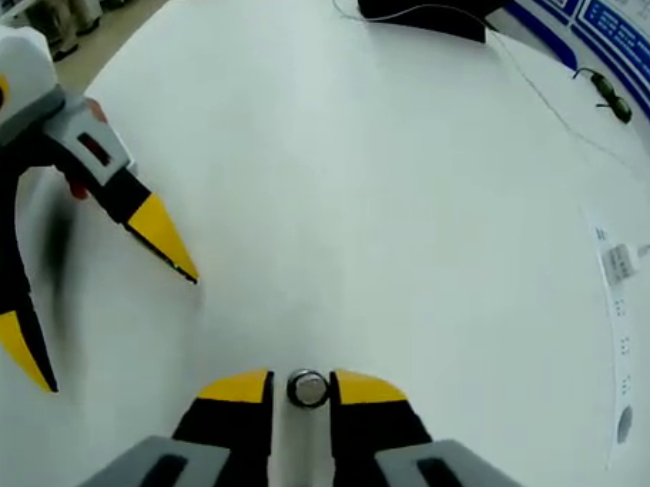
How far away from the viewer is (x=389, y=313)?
173mm

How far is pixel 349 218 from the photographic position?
0.648ft

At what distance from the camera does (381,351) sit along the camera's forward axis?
163 millimetres

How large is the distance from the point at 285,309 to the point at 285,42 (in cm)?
30.3

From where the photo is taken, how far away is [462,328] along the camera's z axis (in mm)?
174

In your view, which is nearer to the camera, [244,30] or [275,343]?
[275,343]

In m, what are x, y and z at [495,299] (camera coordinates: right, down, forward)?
(0.120, 0.040, 0.184)

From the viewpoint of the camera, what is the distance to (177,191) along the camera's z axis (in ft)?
0.63

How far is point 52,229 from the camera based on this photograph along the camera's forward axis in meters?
0.16

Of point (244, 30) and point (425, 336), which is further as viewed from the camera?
point (244, 30)

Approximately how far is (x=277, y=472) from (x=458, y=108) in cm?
34.2

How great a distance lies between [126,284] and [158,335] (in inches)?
1.63

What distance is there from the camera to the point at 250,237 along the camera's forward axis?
0.602 ft

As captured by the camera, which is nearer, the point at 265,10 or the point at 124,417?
the point at 124,417

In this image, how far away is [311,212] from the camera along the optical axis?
7.71 inches

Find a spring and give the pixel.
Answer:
[310, 388]

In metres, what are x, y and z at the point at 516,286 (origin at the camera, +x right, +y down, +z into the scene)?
(0.144, 0.034, 0.190)

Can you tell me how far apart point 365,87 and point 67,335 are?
0.33m
